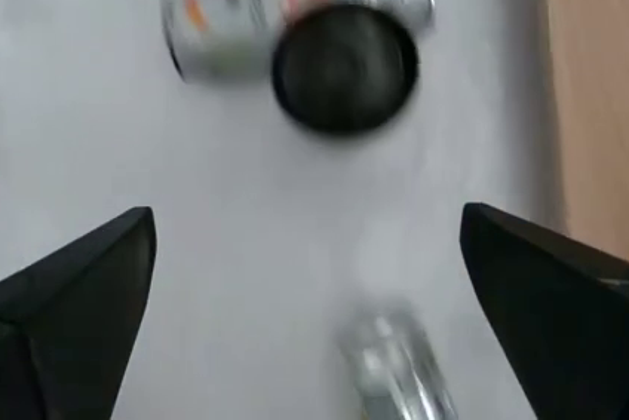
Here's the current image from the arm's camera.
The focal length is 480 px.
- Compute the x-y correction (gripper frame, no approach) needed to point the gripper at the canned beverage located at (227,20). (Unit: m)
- You'd move 0.034 m to the left and 0.029 m up.
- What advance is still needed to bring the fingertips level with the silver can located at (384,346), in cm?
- 15.7 cm.
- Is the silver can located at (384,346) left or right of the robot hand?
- The answer is right.
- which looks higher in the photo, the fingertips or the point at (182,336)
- The fingertips are higher in the photo.
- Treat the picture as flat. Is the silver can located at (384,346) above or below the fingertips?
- In the picture, the silver can located at (384,346) is below the fingertips.
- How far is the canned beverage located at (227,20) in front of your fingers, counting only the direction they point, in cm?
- 19.9 cm in the pointing direction.
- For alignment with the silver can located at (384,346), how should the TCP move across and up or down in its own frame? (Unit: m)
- The in-plane displacement from the gripper axis to the silver can located at (384,346) amounts to 0.068 m to the right and 0.177 m down.
